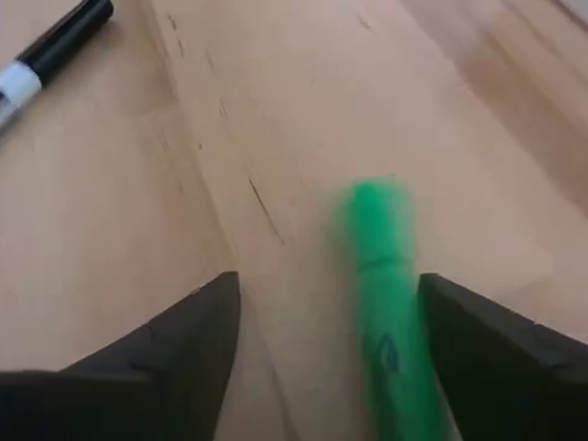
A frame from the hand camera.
Need depth of the surface at (295, 132) from the camera. Roughly is fine.

0.13 m

camera to the surface at (186, 368) distance pls
Roughly is fine.

0.07 m

Work out how far the surface at (557, 80) is from the camera's viewpoint. Roughly is fine.

0.16 m

How far off is the surface at (277, 254) from the surface at (557, 80)? Roughly is fine.

0.14 m

Which of the surface at (309, 322) and the surface at (494, 337) is at the greater distance from the camera?

The surface at (309, 322)

Estimate the true distance between the surface at (309, 322) and the surface at (245, 205). Roughly is fine.

0.04 m

